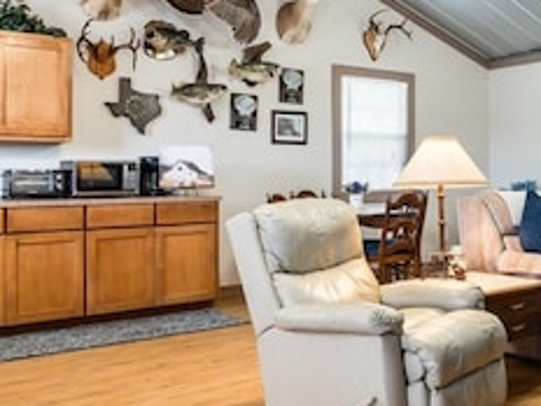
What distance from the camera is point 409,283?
3557 millimetres

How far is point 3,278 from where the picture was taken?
549 centimetres

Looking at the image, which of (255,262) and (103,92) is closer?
(255,262)

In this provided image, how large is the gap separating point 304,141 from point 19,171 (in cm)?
264

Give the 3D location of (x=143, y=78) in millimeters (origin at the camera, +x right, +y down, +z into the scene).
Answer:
(-1037, -1077, 6487)

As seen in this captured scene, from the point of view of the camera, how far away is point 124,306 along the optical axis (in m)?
5.91

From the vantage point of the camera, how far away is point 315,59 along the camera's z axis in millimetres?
7316

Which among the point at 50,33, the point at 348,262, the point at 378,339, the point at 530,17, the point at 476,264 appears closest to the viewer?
the point at 378,339

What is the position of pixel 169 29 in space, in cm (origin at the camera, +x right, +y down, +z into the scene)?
(-83, -151, 649)

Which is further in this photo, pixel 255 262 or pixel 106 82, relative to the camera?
pixel 106 82

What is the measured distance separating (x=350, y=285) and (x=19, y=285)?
298 cm

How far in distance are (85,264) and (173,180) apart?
1.05m

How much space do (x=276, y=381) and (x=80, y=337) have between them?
2.57 m

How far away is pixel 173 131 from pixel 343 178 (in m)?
1.88

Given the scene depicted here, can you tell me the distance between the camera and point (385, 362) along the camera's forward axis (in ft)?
9.26

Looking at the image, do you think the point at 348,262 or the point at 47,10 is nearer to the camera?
the point at 348,262

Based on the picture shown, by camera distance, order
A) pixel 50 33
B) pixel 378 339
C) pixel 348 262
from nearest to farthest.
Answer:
pixel 378 339 → pixel 348 262 → pixel 50 33

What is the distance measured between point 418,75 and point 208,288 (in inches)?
138

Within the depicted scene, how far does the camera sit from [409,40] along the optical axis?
26.0 ft

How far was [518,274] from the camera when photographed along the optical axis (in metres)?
4.07

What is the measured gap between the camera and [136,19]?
6.45m

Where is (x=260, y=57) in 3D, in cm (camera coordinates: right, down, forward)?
(-7, -138, 694)

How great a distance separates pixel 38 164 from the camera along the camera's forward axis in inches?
242
